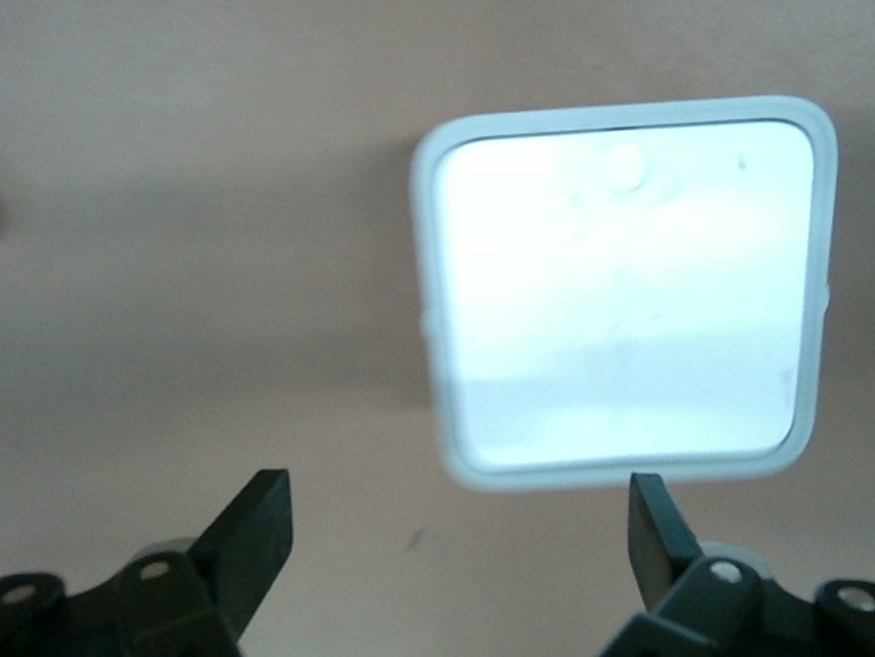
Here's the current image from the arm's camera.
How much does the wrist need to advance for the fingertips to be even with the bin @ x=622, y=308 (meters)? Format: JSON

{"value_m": 0.075}

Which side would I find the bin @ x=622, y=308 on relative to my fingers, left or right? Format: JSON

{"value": "right"}

